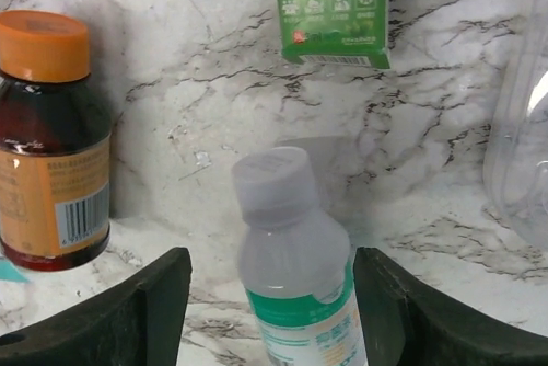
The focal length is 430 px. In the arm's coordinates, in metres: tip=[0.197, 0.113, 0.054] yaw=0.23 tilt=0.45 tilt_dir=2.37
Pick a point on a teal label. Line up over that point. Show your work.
Teal label: pixel (305, 310)
Going straight down, the gripper lands at: (272, 255)
Error right in the image ≈ 0.014 m
Error up in the image ≈ -0.016 m
Image right, in the arm's axes = (cos(yaw), sin(yaw)) = (cos(0.23), sin(0.23)) = (0.974, 0.228)
Image up, in the arm's axes = (-sin(yaw), cos(yaw)) = (-0.228, 0.974)
Move = error right * image right + error up * image up = 0.014 * (0.974, 0.228) + (-0.016) * (-0.228, 0.974) = (0.017, -0.012) m
Target = tip + move = (0.197, 0.113) + (0.017, -0.012) = (0.214, 0.101) m
Length of the move = sqrt(0.017^2 + (-0.012)^2) = 0.021 m
Lined up already (within 0.02 m)? 0.021 >= 0.02, so no
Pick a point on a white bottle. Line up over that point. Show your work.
White bottle: pixel (295, 258)
Going straight down, the gripper lands at: (272, 255)
Error right in the image ≈ 0.009 m
Error up in the image ≈ 0.003 m
Image right, in the arm's axes = (cos(yaw), sin(yaw)) = (cos(0.23), sin(0.23)) = (0.974, 0.228)
Image up, in the arm's axes = (-sin(yaw), cos(yaw)) = (-0.228, 0.974)
Move = error right * image right + error up * image up = 0.009 * (0.974, 0.228) + 0.003 * (-0.228, 0.974) = (0.008, 0.005) m
Target = tip + move = (0.197, 0.113) + (0.008, 0.005) = (0.205, 0.118) m
Length of the move = sqrt(0.008^2 + 0.005^2) = 0.009 m
Lined up already (within 0.02 m)? 0.009 < 0.02, so yes
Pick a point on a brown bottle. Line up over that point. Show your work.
Brown bottle: pixel (45, 126)
Going straight down, the gripper lands at: (272, 255)
Error right in the image ≈ -0.084 m
Error up in the image ≈ 0.038 m
Image right, in the arm's axes = (cos(yaw), sin(yaw)) = (cos(0.23), sin(0.23)) = (0.974, 0.228)
Image up, in the arm's axes = (-sin(yaw), cos(yaw)) = (-0.228, 0.974)
Move = error right * image right + error up * image up = -0.084 * (0.974, 0.228) + 0.038 * (-0.228, 0.974) = (-0.090, 0.018) m
Target = tip + move = (0.197, 0.113) + (-0.090, 0.018) = (0.107, 0.131) m
Length of the move = sqrt((-0.090)^2 + 0.018^2) = 0.092 m
Lined up already (within 0.02 m)? 0.092 >= 0.02, so no
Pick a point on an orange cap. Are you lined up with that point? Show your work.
Orange cap: pixel (43, 46)
Going straight down, the gripper lands at: (272, 255)
Error right in the image ≈ -0.079 m
Error up in the image ≈ 0.065 m
Image right, in the arm's axes = (cos(yaw), sin(yaw)) = (cos(0.23), sin(0.23)) = (0.974, 0.228)
Image up, in the arm's axes = (-sin(yaw), cos(yaw)) = (-0.228, 0.974)
Move = error right * image right + error up * image up = -0.079 * (0.974, 0.228) + 0.065 * (-0.228, 0.974) = (-0.092, 0.045) m
Target = tip + move = (0.197, 0.113) + (-0.092, 0.045) = (0.105, 0.158) m
Length of the move = sqrt((-0.092)^2 + 0.045^2) = 0.102 m
Lined up (within 0.02 m)? 0.102 >= 0.02, so no
